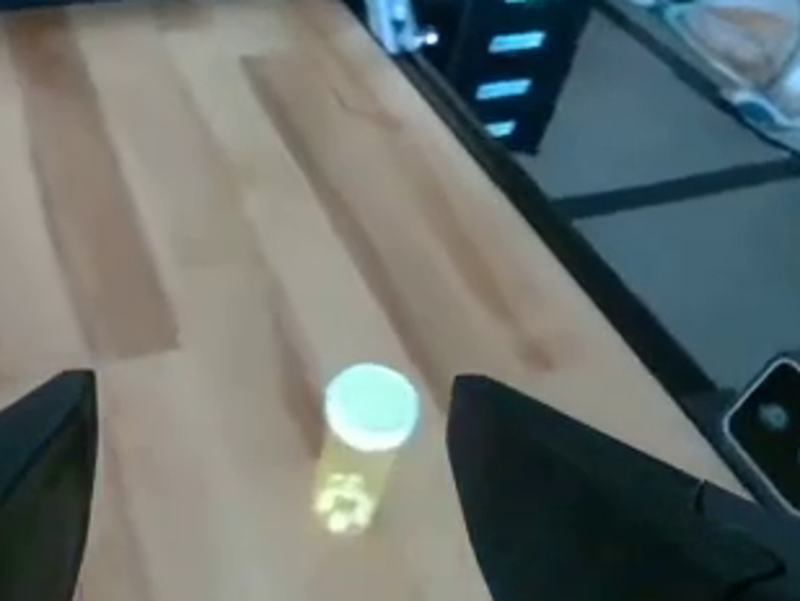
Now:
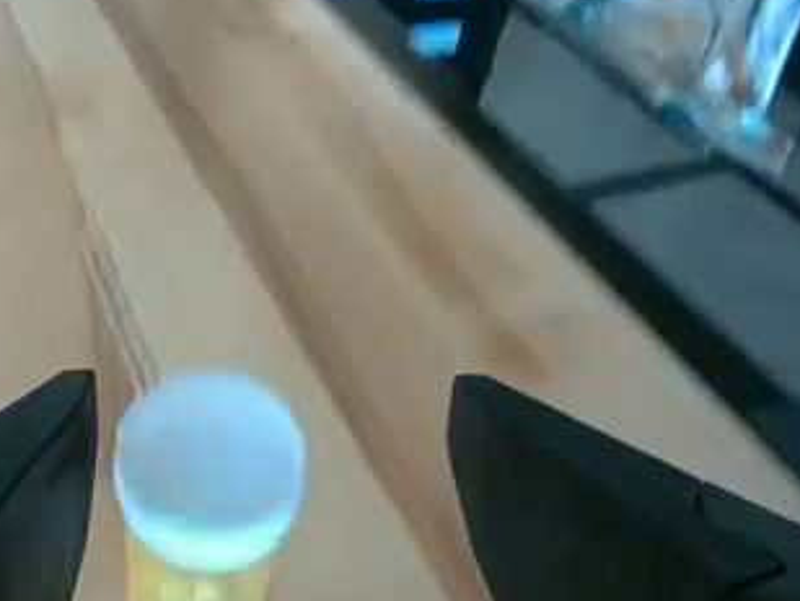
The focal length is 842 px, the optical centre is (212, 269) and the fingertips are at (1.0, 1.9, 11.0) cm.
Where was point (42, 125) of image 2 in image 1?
[225, 189]
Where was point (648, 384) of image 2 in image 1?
[624, 380]
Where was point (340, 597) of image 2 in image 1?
[426, 488]
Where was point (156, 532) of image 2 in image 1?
[350, 435]
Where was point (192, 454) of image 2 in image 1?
[367, 402]
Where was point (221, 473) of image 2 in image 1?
[380, 411]
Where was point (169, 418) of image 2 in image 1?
[356, 385]
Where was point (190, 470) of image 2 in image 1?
[366, 408]
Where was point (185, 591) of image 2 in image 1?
[343, 477]
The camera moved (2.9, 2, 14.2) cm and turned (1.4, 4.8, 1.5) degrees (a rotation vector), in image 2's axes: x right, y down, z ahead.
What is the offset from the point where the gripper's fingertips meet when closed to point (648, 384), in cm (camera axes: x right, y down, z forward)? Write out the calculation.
Match in image 1: (624, 380)
Lens distortion: small
Corrected for the turn = (624, 380) rotated by (-1.4, -4.8, -1.5) degrees = (544, 387)
Parallax in x = 544 − 648 = -104 px
Pixels from centre = 544 − 212 = 332 px
Depth = (focal length × move right − pixels from centre × move ahead) / parallax = (842 × 2.9 − 332 × 14.2) / (-104) = (2441.8 − 4714.4) / (-104) = -2272.6 / (-104) = 21.9 cm
Right of the camera = (x − centre x) × depth / focal length = (648 − 212) × 21.9 / 842 = 11.3 cm
Down from the camera = (y − centre y) × depth / focal length = (384 − 269) × 21.9 / 842 = 3.0 cm
Offset = (right, down, depth) − fingertips = (11.3, 3.0, 21.9) − (1.0, 1.9, 11.0) = (10.3, 1.1, 10.9) cm
Would the fingertips close on that exact spot? no
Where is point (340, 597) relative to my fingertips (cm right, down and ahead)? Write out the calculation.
Match in image 1: (426, 488)
Lens distortion: small
Corrected for the turn = (426, 488) rotated by (-1.4, -4.8, -1.5) degrees = (359, 501)
Parallax in y = 501 − 597 = -96 px
Pixels from centre = 501 − 269 = 232 px
Depth = (focal length × move down − pixels from centre × move ahead) / parallax = (842 × 2 − 232 × 14.2) / (-96) = (1684 − 3294.4) / (-96) = -1610.4 / (-96) = 16.8 cm
Right of the camera = (x − centre x) × depth / focal length = (340 − 212) × 16.8 / 842 = 2.6 cm
Down from the camera = (y − centre y) × depth / focal length = (597 − 269) × 16.8 / 842 = 6.5 cm
Offset = (right, down, depth) − fingertips = (2.6, 6.5, 16.8) − (1.0, 1.9, 11.0) = (1.6, 4.6, 5.8) cm
Would the fingertips close on that exact spot? no
